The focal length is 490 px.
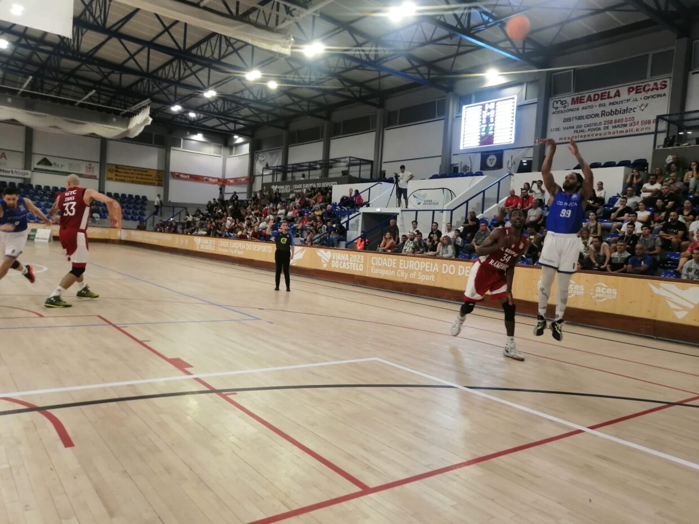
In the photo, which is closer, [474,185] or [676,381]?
[676,381]

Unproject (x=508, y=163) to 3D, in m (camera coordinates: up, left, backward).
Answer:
(4.46, -7.18, -22.06)

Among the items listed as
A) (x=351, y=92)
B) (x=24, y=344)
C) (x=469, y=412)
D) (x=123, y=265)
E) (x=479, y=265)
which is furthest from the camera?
(x=351, y=92)

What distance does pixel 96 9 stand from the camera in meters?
19.6

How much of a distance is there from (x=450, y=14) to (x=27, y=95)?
100 feet

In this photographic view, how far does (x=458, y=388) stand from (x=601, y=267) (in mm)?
7476

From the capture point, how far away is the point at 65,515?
90.9 inches

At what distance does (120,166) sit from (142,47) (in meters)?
16.0

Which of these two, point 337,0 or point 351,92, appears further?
point 351,92

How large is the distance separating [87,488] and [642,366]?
6.69 metres

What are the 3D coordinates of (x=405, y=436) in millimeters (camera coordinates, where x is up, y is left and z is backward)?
(-1268, -402, -3547)

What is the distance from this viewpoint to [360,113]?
100ft

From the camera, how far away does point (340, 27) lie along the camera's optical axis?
19062 millimetres

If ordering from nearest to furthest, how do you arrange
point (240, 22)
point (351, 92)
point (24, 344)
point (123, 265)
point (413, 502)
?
1. point (413, 502)
2. point (24, 344)
3. point (240, 22)
4. point (123, 265)
5. point (351, 92)

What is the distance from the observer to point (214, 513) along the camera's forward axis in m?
2.40

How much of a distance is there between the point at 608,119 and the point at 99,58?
25.1 metres

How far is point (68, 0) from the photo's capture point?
871 centimetres

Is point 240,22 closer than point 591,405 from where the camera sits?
No

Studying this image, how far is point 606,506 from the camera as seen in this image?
2729mm

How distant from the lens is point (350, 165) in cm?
2998

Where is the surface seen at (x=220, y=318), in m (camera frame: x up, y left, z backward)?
(-0.92, 2.10, -7.97)

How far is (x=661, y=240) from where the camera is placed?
36.3ft

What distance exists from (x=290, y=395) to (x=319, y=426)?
2.43 ft
